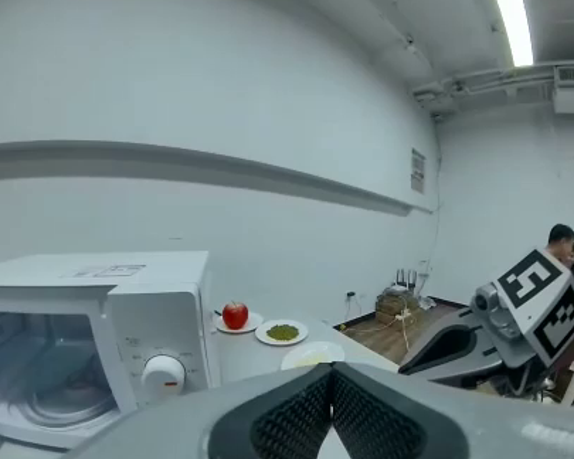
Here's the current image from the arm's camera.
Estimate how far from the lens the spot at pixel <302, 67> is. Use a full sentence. In camera coordinates, the spot at pixel <302, 67> has a depth of 155 centimeters.
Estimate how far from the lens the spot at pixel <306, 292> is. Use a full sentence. In camera coordinates, the spot at pixel <306, 292> has a depth of 182 centimeters.
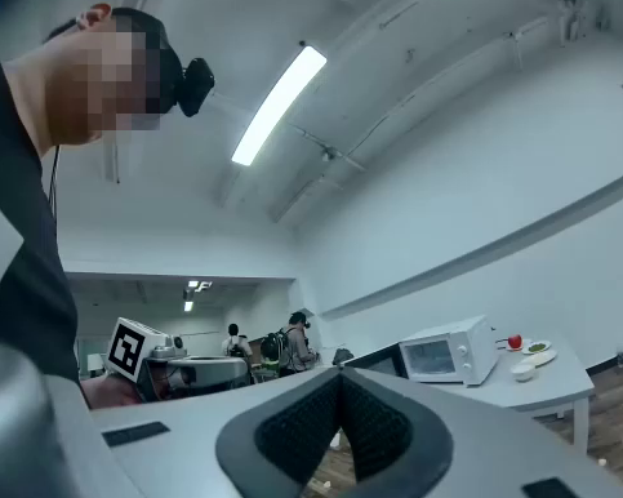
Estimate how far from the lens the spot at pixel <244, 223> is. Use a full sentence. In camera coordinates, the spot at pixel <244, 223> has a depth of 308 centimeters.
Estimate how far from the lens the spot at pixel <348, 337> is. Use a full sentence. In camera coordinates, the spot at pixel <348, 337> has a depth of 262 centimeters.
